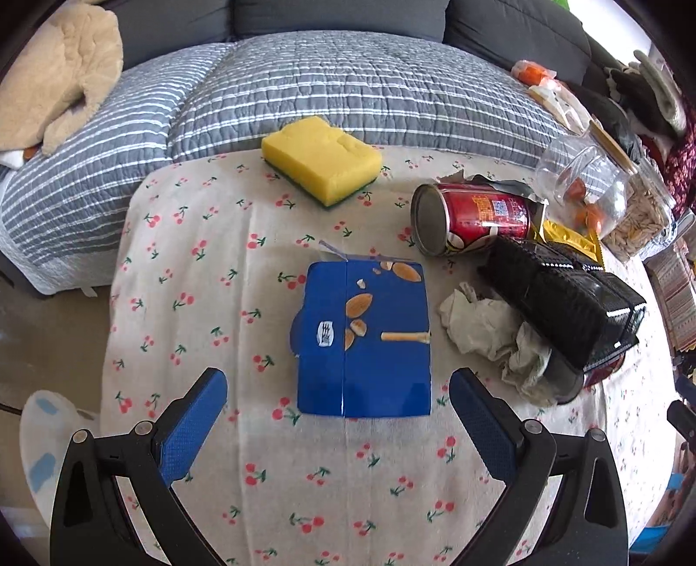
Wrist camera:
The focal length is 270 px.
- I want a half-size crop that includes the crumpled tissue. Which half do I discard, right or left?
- left
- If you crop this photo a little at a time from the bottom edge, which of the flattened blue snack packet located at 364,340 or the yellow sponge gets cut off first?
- the flattened blue snack packet
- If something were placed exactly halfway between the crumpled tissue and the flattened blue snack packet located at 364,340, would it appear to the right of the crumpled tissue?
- no
